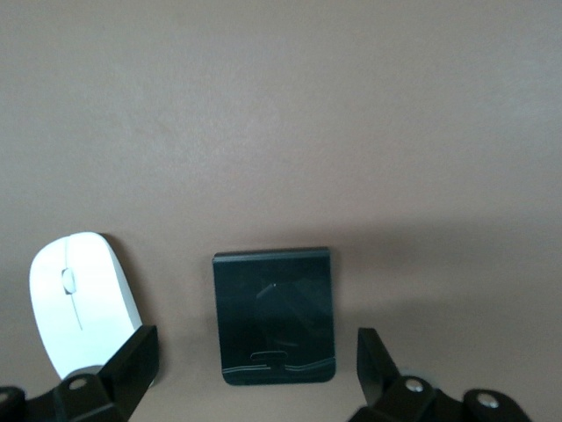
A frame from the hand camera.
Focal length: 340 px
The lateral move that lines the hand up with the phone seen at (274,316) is 0.6 centimetres right.
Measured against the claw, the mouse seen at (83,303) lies left.
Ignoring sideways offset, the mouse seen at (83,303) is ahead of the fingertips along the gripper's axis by 3.8 centimetres.
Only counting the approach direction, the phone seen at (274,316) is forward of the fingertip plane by 4.4 centimetres.
